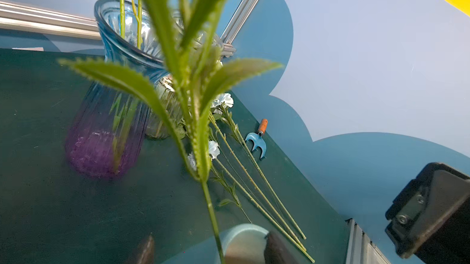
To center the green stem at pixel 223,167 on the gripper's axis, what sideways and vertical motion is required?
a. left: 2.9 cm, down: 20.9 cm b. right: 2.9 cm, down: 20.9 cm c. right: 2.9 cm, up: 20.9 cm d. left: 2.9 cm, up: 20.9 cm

b. right: 2.9 cm, down: 20.9 cm

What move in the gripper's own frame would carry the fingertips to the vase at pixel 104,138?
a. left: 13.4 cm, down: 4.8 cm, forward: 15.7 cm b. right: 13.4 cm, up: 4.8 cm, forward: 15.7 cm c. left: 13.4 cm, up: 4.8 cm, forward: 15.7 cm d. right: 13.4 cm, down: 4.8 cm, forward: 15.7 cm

a. left: 13.4 cm, down: 4.8 cm, forward: 15.7 cm

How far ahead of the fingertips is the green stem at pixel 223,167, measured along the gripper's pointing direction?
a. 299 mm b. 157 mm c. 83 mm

a. 299 mm

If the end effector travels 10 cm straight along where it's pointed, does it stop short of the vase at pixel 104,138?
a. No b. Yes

b. Yes

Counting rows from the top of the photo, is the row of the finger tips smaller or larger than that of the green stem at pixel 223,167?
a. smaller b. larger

b. larger

